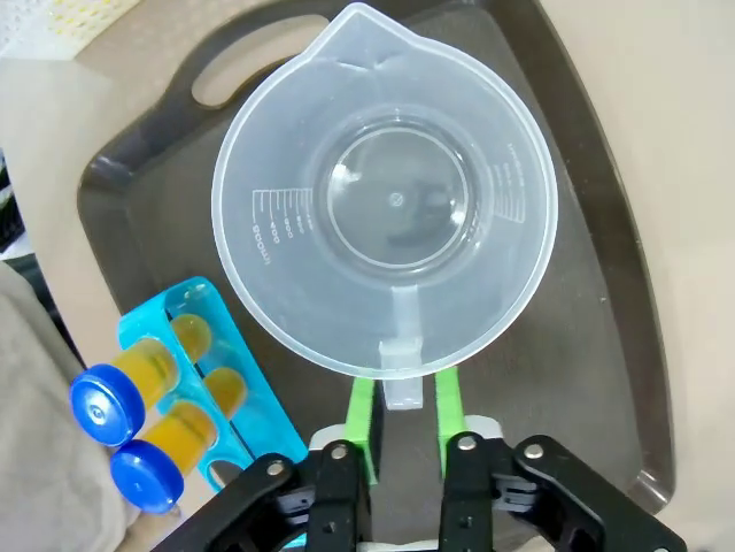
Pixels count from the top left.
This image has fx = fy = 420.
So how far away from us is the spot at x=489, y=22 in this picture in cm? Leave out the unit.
19.0
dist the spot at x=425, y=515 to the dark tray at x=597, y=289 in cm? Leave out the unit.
19.3
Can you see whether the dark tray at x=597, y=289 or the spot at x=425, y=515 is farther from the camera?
spot at x=425, y=515
